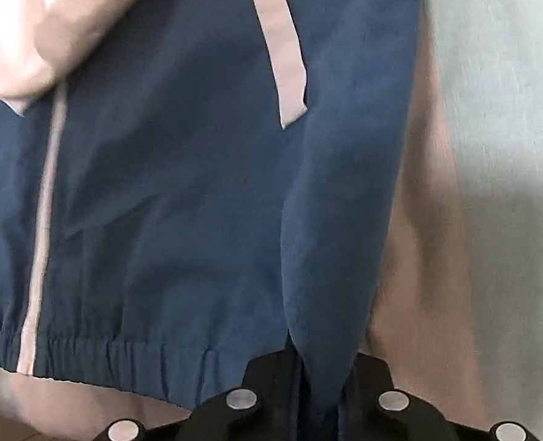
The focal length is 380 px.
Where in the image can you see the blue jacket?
(164,179)

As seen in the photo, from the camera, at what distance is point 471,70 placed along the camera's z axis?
0.174 m

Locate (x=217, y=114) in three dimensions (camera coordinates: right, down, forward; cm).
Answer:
(-2.8, -5.4, 18.7)

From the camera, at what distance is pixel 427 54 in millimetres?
183

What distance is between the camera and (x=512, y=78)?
0.166m

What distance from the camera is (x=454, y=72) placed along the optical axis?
0.178m

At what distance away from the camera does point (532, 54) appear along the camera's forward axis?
0.161m

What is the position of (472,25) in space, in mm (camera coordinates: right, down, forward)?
(111, -114, 174)

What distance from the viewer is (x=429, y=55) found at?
183 millimetres

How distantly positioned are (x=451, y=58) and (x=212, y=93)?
130 mm

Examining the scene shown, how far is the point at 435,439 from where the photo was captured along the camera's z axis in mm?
56

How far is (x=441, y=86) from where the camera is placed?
0.592ft

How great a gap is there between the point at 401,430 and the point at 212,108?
0.555 feet
